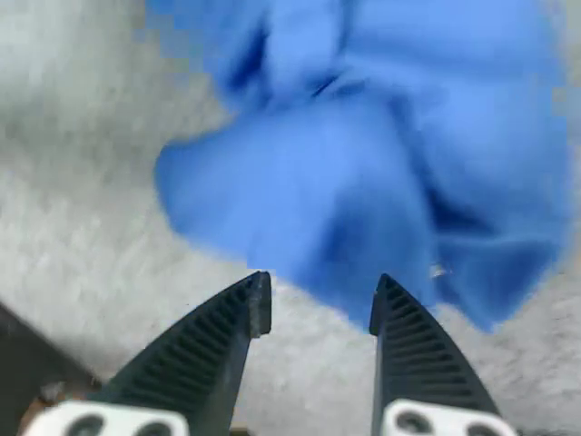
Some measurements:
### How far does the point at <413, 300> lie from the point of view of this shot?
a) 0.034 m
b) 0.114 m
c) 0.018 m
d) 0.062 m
b) 0.114 m

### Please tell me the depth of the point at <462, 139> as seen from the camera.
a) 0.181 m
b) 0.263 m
a) 0.181 m

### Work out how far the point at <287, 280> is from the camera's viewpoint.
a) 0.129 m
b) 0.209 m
b) 0.209 m

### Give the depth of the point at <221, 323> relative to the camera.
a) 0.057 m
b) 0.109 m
b) 0.109 m

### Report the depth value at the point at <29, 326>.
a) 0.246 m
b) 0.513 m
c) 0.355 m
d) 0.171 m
a) 0.246 m

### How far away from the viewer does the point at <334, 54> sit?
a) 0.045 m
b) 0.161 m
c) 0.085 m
b) 0.161 m

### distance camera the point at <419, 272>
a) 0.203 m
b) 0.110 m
a) 0.203 m

